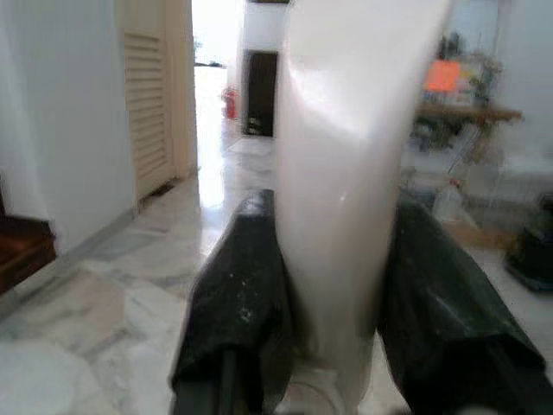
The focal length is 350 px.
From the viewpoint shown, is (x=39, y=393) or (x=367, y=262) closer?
(x=367, y=262)

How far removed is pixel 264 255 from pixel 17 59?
4.304ft

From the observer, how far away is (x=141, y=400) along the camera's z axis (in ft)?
2.893

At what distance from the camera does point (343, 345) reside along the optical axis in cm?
6.7

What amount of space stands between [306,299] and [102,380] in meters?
1.085

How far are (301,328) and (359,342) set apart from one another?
1.2 centimetres

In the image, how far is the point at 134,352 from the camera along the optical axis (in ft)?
3.290

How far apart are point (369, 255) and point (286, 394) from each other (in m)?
0.038

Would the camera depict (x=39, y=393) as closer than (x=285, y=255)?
No

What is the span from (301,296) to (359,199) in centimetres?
2.1

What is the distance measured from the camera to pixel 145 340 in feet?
3.423

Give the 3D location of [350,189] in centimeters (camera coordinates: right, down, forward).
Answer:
(1.1, -0.2, 5.6)

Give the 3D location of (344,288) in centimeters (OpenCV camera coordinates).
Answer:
(1.1, 1.5, 6.1)

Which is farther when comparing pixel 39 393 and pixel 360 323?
pixel 39 393

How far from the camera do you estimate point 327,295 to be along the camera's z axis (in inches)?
2.43

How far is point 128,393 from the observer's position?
0.894 metres

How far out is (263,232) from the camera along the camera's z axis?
66 millimetres

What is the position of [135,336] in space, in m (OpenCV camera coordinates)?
(-0.444, 0.413, 1.054)

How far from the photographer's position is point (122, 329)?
107.5cm

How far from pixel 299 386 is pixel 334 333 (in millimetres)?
18

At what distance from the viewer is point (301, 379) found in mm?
73
